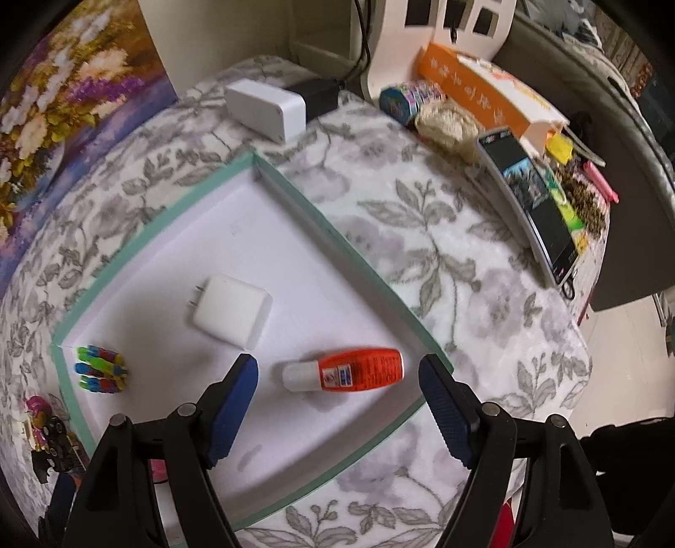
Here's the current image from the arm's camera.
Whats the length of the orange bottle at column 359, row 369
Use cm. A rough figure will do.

Roughly 8 centimeters at its longest.

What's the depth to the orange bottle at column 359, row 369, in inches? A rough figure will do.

6 inches, roughly.

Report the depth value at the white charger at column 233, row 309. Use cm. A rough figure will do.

About 15 centimeters from the camera.

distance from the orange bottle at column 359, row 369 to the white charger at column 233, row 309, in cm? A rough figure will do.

~9 centimeters

